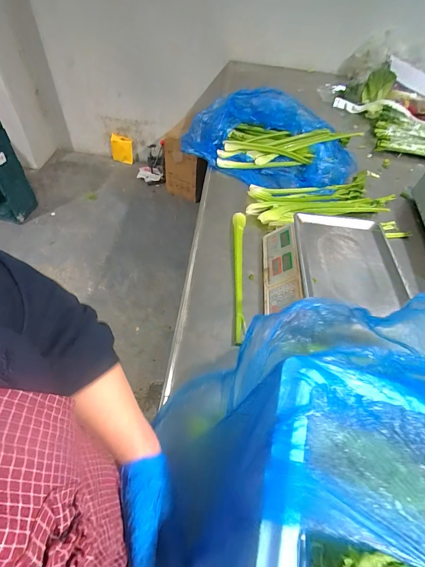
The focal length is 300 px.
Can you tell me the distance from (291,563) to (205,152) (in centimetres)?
116.0

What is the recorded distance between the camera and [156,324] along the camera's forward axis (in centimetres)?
167.4

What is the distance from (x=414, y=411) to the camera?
0.991 feet

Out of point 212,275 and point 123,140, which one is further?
point 123,140

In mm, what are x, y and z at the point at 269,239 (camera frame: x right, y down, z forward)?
(169, -129, 877)

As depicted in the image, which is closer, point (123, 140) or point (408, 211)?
point (408, 211)

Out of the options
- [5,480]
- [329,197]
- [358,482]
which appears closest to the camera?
[5,480]

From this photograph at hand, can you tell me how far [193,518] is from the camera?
33.4 cm

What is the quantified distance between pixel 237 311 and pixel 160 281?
3.800 feet

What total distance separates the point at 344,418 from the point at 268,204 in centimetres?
78.3

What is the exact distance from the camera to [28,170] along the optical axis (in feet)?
6.93

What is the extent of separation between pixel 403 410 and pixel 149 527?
29.5 cm

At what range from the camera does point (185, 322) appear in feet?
2.46

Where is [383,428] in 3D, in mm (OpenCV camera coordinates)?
(168, 142, 292)

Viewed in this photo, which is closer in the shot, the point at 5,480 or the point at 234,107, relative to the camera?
the point at 5,480

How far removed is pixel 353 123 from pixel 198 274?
1.33m

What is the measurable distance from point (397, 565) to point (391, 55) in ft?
8.02

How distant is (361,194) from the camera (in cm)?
111.8

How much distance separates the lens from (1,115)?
2.03 m

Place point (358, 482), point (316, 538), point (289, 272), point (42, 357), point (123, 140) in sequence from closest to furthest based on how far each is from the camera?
point (316, 538) → point (358, 482) → point (42, 357) → point (289, 272) → point (123, 140)

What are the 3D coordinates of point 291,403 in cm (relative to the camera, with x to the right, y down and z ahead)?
(8.0, 12.1, 30.1)

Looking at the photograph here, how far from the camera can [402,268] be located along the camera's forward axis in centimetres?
93.7

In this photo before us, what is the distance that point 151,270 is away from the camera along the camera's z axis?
192.7cm
